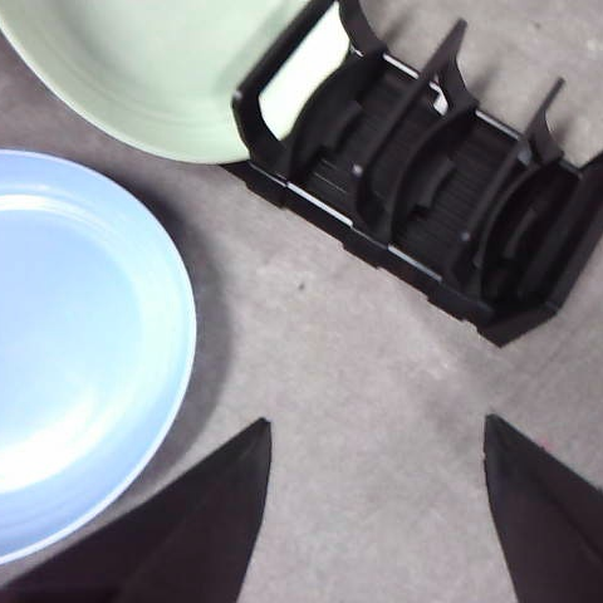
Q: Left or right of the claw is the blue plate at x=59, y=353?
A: The blue plate at x=59, y=353? left.
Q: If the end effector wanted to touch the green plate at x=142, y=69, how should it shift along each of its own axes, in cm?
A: Shift 11.5 centimeters to the left, 7.6 centimeters up and 19.8 centimeters forward.
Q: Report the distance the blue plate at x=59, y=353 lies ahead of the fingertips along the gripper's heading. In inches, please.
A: Around 6.1 inches forward.
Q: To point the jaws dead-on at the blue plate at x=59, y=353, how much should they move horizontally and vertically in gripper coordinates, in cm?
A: To center the blue plate at x=59, y=353 on the tool axis, the gripper moves 16.1 centimeters to the left and 5.7 centimeters down.
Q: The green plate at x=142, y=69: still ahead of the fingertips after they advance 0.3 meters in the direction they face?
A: no
